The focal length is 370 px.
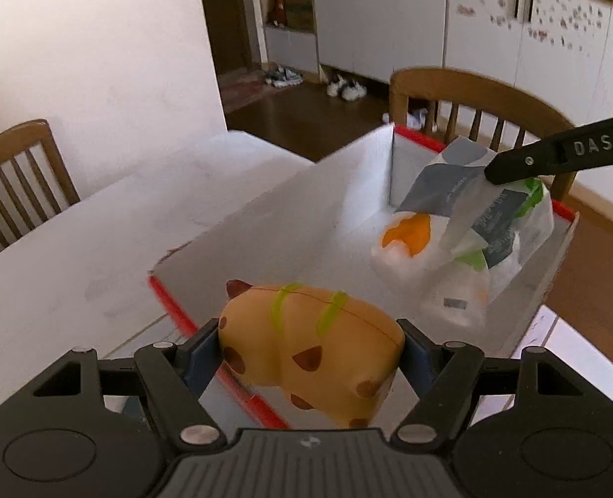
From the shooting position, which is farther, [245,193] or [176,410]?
[245,193]

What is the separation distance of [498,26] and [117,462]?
1.941 m

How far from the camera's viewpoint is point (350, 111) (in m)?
2.257

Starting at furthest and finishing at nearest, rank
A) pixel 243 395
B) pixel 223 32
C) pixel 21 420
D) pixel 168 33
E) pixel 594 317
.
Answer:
pixel 223 32, pixel 594 317, pixel 168 33, pixel 243 395, pixel 21 420

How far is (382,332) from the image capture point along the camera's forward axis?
0.386 ft

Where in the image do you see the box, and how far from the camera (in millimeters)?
(329, 237), 384 millimeters

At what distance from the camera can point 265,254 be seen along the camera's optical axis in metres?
0.327

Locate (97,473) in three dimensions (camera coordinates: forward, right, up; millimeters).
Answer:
(45, -34, -37)

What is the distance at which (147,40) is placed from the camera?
3.147 feet

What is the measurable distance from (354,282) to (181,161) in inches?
13.98

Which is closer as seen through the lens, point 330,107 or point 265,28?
point 330,107

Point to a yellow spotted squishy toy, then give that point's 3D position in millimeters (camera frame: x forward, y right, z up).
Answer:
[313, 343], at (119, 2, -31)

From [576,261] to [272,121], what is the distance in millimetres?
1894

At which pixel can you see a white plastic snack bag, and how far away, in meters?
[461,234], 0.195 meters

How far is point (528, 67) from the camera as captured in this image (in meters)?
1.358

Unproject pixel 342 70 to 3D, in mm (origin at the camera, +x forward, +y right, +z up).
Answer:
(2426, 257, 1275)

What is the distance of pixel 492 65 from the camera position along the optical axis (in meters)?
1.502

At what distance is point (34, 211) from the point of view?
943 millimetres

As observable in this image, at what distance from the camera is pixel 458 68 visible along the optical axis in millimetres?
1663

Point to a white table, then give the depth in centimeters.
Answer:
(41,264), 41.5 centimeters

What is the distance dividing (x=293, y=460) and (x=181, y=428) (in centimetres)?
2.3
